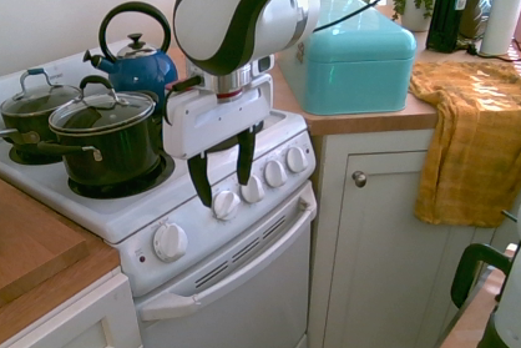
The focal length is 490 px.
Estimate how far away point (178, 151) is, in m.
0.640
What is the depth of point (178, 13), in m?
0.498
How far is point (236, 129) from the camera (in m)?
0.703
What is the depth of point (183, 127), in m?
0.627
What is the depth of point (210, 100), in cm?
64.5
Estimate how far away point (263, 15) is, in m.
0.480
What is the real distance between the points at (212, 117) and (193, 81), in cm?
5.5
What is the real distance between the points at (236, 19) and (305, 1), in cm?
11.4
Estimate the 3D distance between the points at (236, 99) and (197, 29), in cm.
20.8
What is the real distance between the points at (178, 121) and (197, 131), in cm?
3.7
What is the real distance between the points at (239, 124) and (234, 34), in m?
0.237
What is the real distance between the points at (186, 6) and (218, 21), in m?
0.041
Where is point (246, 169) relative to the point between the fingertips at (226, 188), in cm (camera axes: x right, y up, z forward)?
3.1, 3.1, 0.6
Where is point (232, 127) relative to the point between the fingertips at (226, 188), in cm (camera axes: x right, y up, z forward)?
0.5, 8.2, -6.7
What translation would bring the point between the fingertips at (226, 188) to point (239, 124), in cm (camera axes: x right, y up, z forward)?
1.7, 8.9, -5.8
